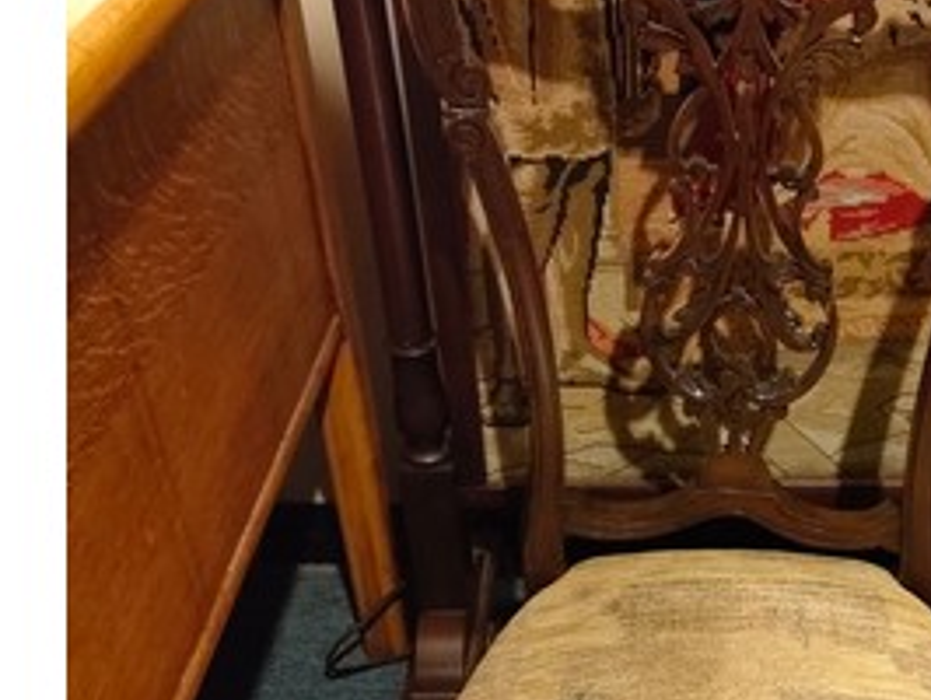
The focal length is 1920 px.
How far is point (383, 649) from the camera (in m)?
1.948
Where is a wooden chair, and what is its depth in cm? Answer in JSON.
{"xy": [754, 673], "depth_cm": 135.7}
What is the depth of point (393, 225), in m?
1.527
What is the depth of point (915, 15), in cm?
150.5
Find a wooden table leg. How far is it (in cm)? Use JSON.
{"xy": [362, 505], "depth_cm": 182.7}
